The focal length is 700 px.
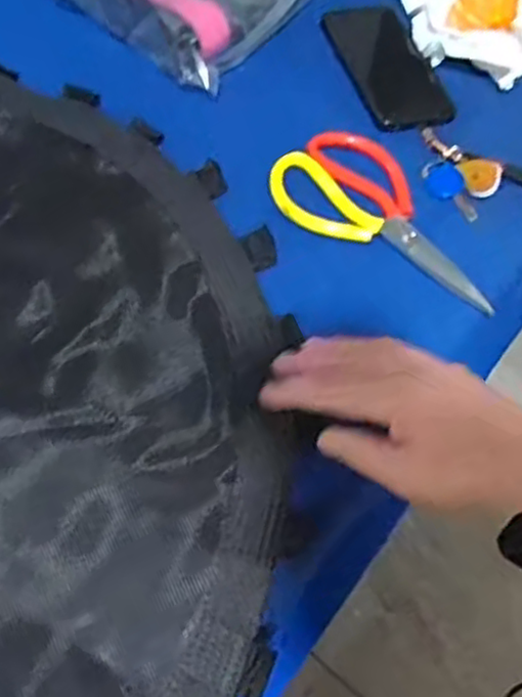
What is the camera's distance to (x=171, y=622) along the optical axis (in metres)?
0.401

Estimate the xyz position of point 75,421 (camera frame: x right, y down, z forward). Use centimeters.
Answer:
(-13.1, 5.2, 47.8)

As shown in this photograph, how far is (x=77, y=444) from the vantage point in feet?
1.535

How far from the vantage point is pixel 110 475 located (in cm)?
45.2

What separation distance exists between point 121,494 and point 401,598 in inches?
32.29

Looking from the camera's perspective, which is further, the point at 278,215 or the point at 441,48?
the point at 441,48

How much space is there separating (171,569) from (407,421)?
168 millimetres

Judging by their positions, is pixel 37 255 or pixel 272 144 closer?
pixel 37 255

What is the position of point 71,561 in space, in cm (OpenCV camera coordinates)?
(-12.0, 13.5, 42.2)

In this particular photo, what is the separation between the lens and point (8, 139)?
1.922 ft

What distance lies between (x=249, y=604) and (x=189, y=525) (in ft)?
0.200

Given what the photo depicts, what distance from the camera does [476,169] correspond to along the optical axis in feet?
2.008

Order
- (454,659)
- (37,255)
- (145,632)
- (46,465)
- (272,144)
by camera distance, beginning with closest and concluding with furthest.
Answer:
(145,632)
(46,465)
(37,255)
(272,144)
(454,659)

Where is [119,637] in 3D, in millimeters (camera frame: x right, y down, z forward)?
(-85, 173, 398)

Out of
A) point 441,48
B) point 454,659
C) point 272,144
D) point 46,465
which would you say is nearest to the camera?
point 46,465

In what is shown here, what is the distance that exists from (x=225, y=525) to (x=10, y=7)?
555 millimetres

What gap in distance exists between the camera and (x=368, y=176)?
2.002ft

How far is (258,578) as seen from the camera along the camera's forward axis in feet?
1.333

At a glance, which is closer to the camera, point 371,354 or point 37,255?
point 371,354

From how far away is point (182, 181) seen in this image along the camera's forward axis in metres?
0.593

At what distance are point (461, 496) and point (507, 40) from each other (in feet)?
1.555

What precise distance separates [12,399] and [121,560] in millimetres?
146

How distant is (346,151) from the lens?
61.6cm
